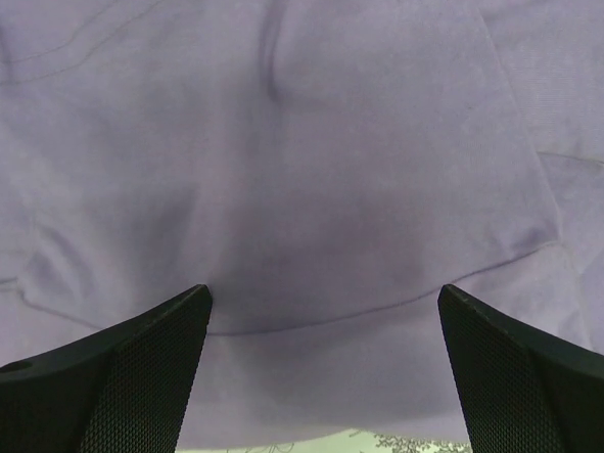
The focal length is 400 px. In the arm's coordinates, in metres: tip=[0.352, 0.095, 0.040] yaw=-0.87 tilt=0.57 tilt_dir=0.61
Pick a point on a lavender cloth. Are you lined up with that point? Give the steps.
Lavender cloth: pixel (321, 156)
Going straight down, the gripper lands at: (321, 268)
Gap right in the picture ~ 0.001 m
Gap up in the picture ~ 0.048 m
Picture right, in the arm's axes = (cos(yaw), sin(yaw)) = (cos(-0.87), sin(-0.87)) = (0.645, -0.764)
Picture up, in the arm's axes = (-sin(yaw), cos(yaw)) = (0.764, 0.645)
Move = gap right * picture right + gap up * picture up = 0.001 * (0.645, -0.764) + 0.048 * (0.764, 0.645) = (0.037, 0.030) m
Target = tip + move = (0.352, 0.095) + (0.037, 0.030) = (0.389, 0.125) m
Length of the move = sqrt(0.037**2 + 0.030**2) = 0.048 m
Lined up (within 0.02 m)? 0.048 >= 0.02, so no
